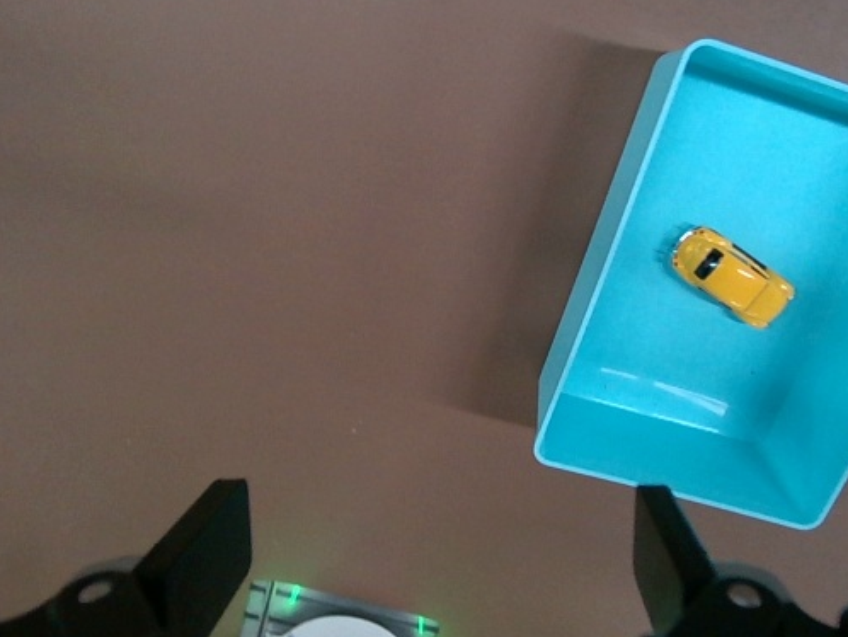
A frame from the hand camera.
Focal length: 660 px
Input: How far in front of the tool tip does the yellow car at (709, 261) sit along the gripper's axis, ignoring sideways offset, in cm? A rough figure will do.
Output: 35 cm
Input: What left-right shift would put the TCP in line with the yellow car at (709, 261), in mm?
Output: right: 185 mm
